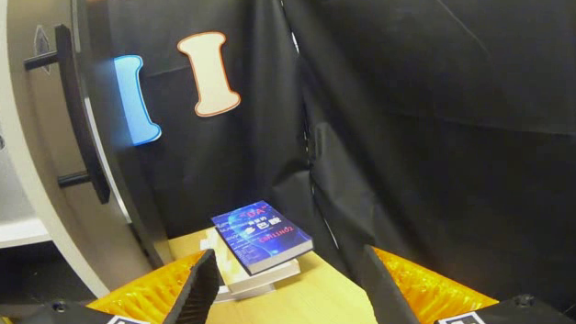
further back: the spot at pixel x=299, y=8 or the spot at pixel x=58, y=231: spot at pixel x=299, y=8
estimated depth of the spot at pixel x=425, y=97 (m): 0.625
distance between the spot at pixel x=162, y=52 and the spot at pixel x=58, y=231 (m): 0.830
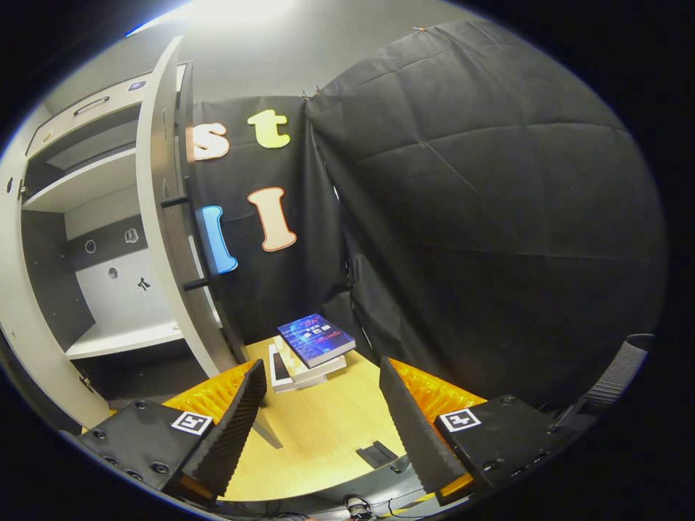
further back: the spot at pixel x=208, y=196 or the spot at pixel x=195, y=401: spot at pixel x=208, y=196
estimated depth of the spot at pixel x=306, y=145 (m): 1.060
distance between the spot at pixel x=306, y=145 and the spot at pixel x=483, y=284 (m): 1.083
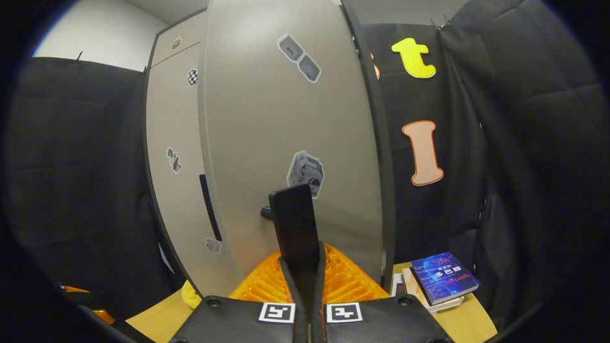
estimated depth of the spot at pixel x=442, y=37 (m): 0.686
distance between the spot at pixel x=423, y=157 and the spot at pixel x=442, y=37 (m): 0.806
